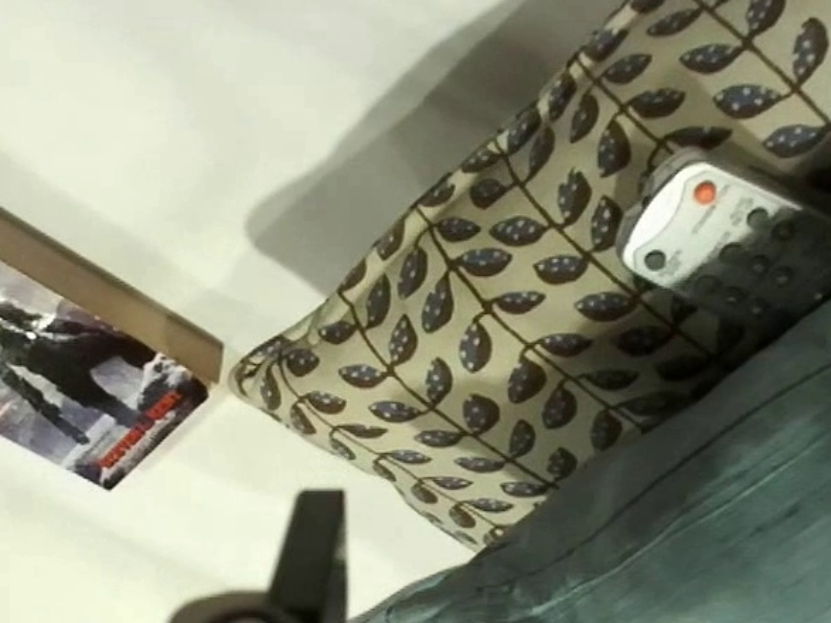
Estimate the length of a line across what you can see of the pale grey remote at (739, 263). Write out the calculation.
True size ~ 4.5 cm
Edges: (716, 310), (776, 190)
Size in the image = sqrt((776 - 716)**2 + (310 - 190)**2) = 134 px
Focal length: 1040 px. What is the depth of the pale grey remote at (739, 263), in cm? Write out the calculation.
Distance = focal length * true size / size in the image = 1040 * 4.5 / 134 = 34.9 cm
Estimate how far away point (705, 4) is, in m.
0.36
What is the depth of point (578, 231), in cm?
37.0
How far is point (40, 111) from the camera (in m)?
0.46
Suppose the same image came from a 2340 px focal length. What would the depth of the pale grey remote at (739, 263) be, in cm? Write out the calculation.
Distance = focal length * true size / size in the image = 2340 * 4.5 / 134 = 78.6 cm
